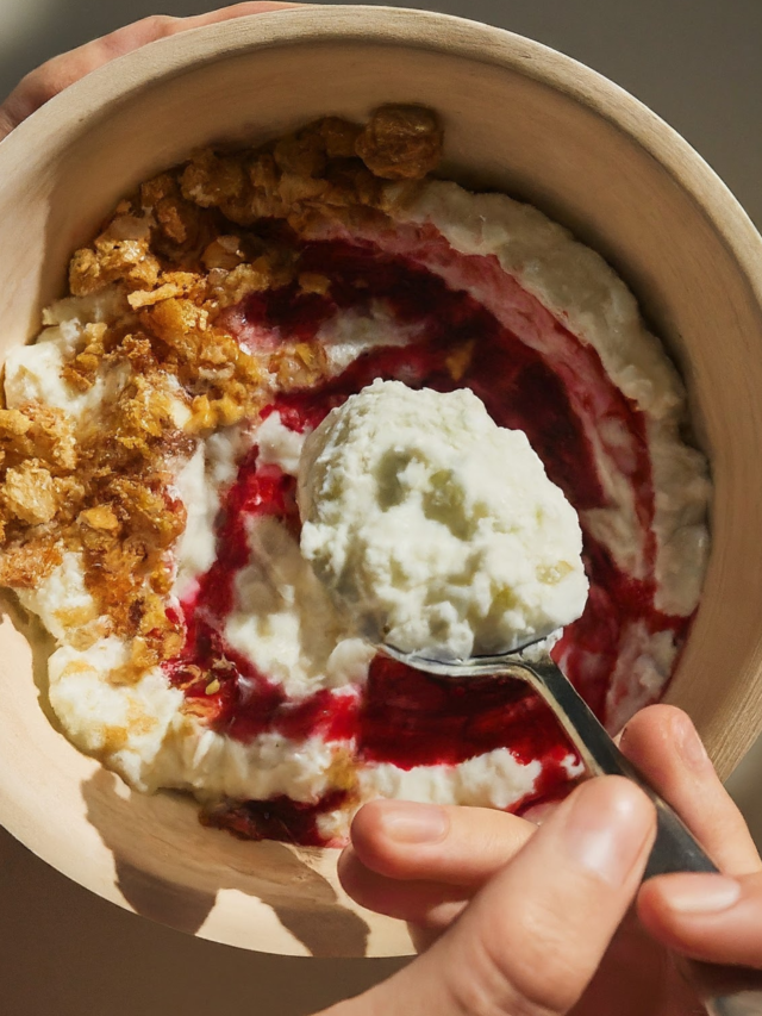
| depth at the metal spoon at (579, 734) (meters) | 0.198 |
